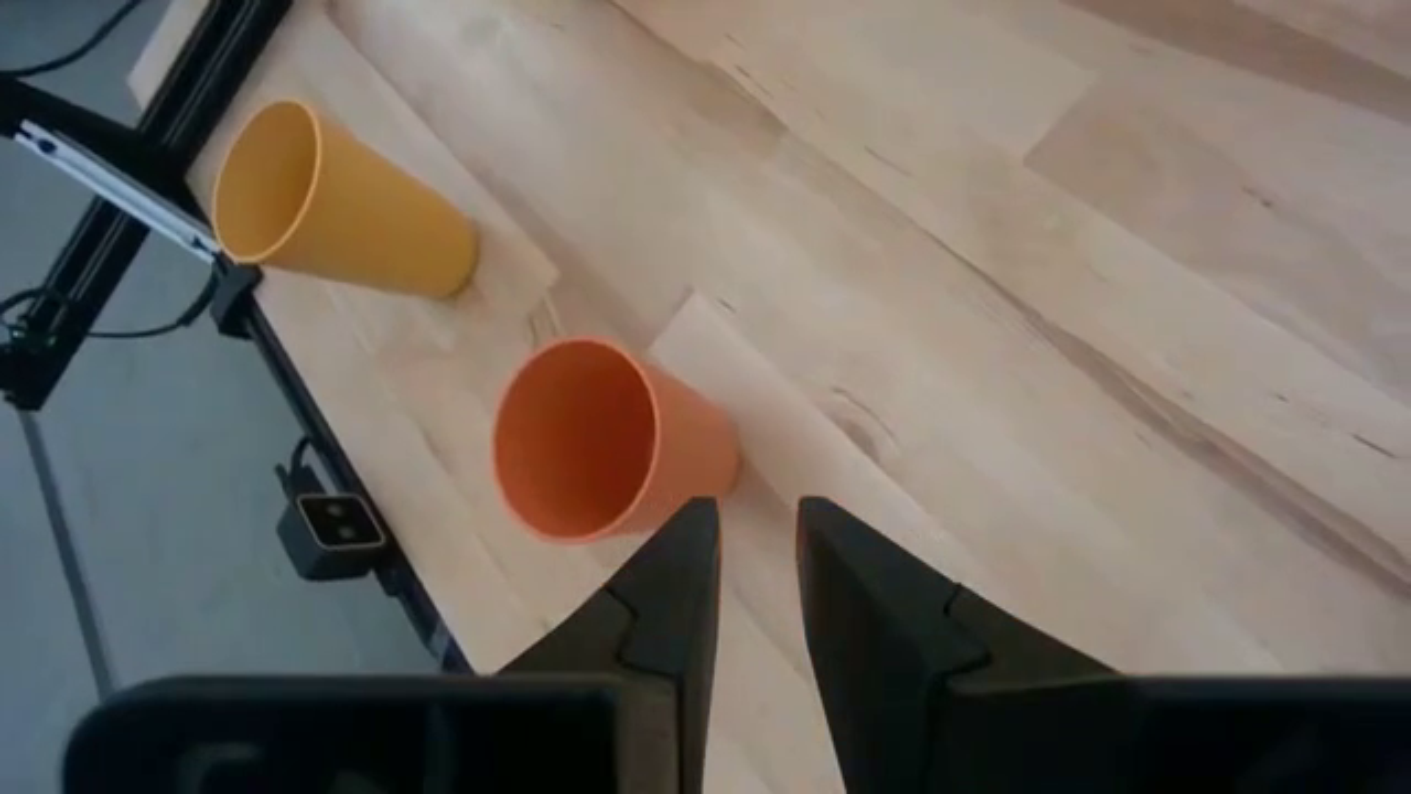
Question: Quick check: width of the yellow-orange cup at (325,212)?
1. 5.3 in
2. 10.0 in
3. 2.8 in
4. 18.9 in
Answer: 3

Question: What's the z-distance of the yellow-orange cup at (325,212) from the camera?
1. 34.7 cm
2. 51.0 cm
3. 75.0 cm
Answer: 1

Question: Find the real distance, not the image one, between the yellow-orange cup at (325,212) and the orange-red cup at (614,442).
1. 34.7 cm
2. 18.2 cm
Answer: 2

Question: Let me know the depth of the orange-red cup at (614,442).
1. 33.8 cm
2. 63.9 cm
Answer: 1

